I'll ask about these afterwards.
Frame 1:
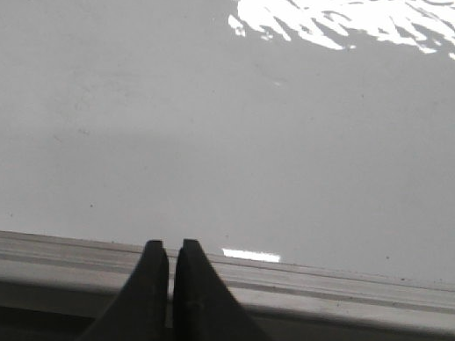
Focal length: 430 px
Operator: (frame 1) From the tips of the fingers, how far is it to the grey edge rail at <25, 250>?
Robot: 9.1cm
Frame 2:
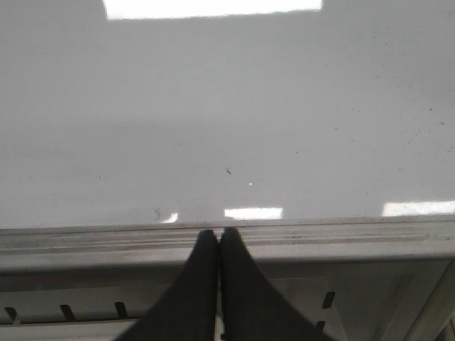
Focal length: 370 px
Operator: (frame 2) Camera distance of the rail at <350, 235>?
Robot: 17.4cm
